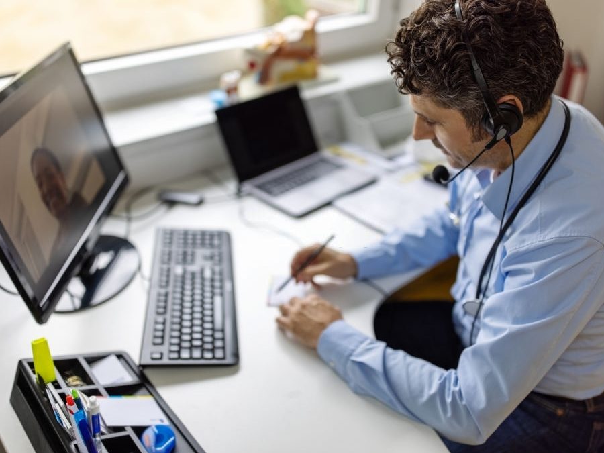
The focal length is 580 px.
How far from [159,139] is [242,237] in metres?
0.39

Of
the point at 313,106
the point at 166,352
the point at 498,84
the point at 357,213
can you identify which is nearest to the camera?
the point at 498,84

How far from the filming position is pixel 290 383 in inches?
40.4

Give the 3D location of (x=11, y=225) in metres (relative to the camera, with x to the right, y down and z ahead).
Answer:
(-0.48, 0.00, 0.96)

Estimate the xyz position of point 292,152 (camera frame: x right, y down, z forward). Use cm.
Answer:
(-3, -22, 168)

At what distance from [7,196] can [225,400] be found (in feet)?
1.64

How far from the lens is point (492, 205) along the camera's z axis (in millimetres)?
1041

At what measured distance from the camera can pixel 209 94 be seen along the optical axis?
179cm

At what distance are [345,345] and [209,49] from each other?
44.5 inches

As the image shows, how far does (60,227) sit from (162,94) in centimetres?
77

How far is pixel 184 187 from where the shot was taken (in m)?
1.63

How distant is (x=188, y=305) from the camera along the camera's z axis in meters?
1.16

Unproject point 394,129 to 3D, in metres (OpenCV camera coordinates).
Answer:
(0.30, -0.31, 1.84)

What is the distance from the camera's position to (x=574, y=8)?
6.08ft

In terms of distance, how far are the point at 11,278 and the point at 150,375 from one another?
29 cm

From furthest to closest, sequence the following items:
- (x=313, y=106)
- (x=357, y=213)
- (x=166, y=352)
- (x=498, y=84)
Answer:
1. (x=313, y=106)
2. (x=357, y=213)
3. (x=166, y=352)
4. (x=498, y=84)

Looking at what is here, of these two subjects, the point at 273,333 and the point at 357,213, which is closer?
the point at 273,333

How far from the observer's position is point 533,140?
97 cm

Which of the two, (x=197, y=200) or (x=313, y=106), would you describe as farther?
(x=313, y=106)

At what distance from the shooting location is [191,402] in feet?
3.23

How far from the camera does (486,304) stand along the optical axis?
0.96 m

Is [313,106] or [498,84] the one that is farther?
[313,106]

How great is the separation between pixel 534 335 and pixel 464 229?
0.36 metres
